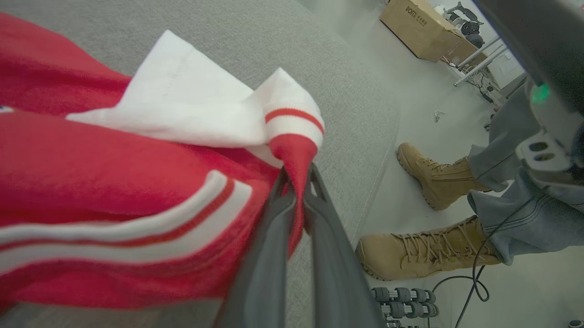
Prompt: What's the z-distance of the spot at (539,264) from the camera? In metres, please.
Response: Roughly 1.058 m.

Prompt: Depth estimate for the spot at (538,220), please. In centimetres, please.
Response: Roughly 38.8 cm.

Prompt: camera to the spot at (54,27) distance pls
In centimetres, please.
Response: Roughly 13.5 cm.

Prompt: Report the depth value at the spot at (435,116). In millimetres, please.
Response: Roughly 1366 mm.

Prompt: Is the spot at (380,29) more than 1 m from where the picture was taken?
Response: Yep.

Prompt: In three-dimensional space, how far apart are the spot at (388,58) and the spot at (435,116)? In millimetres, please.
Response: Roughly 562 mm.

